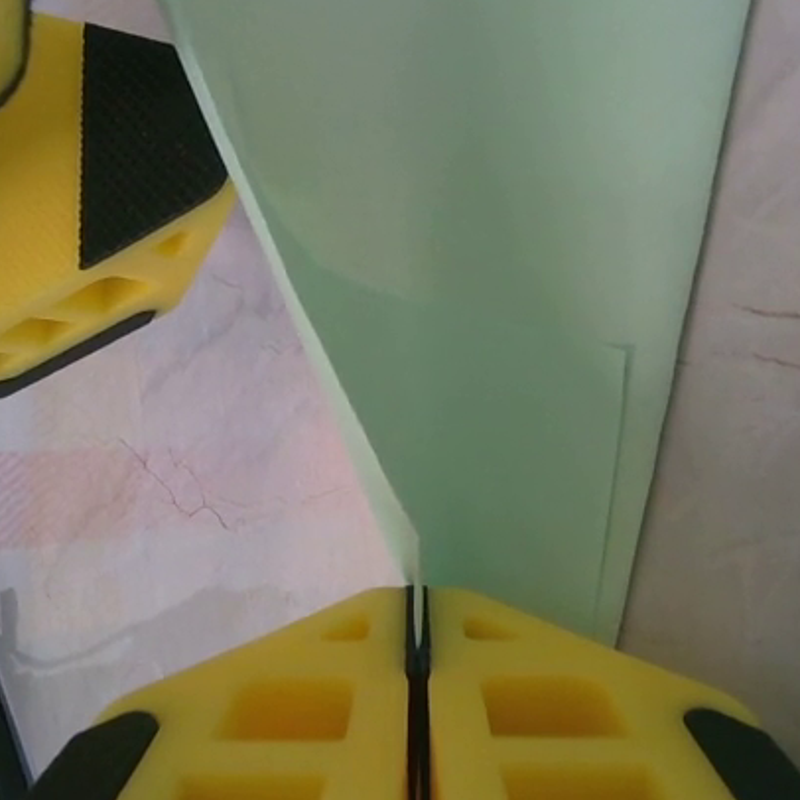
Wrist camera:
| Fingers up or down in cam image for the pale green paper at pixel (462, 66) | up |
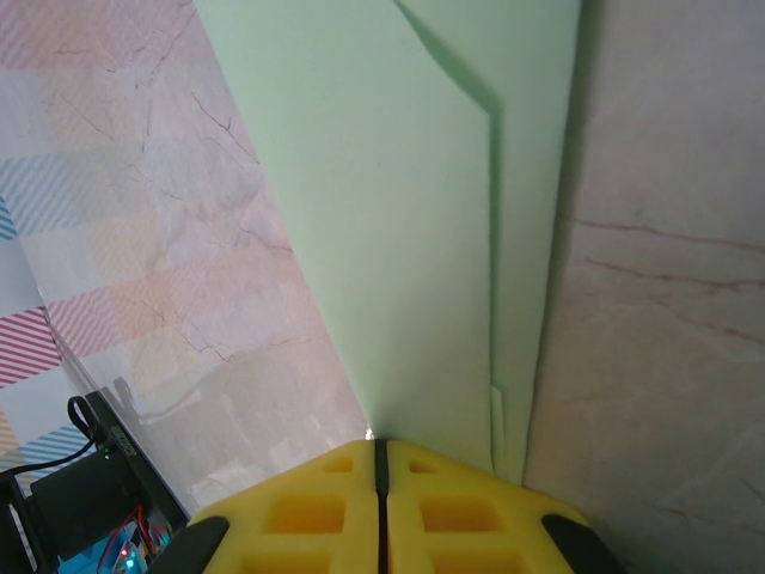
| Fingers up or down in cam image for the pale green paper at pixel (371, 142) | up |
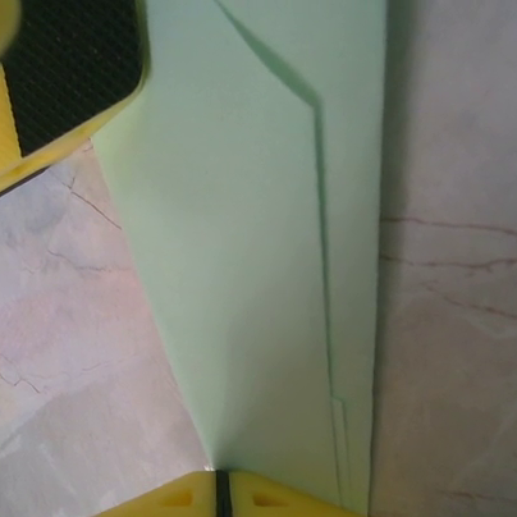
| Fingers up or down in cam image for the paper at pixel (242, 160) | up |
